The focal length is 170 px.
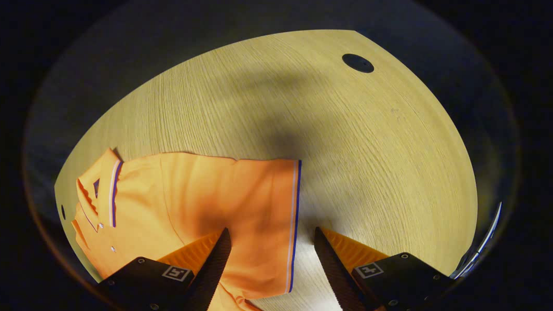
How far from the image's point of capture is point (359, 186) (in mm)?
149

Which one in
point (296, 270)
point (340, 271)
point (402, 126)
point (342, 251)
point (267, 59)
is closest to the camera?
point (340, 271)

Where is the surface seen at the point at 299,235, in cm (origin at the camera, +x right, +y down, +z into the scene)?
(2.2, 8.4, 13.7)

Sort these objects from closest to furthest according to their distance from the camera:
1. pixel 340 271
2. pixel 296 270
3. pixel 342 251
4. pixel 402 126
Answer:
1. pixel 340 271
2. pixel 342 251
3. pixel 296 270
4. pixel 402 126

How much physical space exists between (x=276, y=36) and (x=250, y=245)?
1.146ft

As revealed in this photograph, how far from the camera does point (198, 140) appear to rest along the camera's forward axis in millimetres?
169

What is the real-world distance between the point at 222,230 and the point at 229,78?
0.206 metres

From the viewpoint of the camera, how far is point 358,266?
7.1 cm

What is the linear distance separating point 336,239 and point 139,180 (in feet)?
0.743

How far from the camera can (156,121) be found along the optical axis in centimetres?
18.0

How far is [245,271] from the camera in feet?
0.409

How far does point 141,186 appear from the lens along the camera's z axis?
5.97 inches

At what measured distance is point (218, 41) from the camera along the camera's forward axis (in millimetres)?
206

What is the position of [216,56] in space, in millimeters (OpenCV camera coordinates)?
(-95, -185, 213)

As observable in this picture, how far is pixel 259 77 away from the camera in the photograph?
19.4 cm

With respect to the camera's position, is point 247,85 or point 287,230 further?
point 247,85

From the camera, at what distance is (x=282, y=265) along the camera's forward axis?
127mm

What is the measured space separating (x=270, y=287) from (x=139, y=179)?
207 millimetres

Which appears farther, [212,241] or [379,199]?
[379,199]

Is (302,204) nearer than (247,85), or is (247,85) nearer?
(302,204)

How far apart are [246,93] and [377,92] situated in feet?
0.574

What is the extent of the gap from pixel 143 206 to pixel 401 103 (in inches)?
14.70

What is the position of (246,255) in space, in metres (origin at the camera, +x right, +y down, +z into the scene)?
(-0.027, 0.108, 0.131)
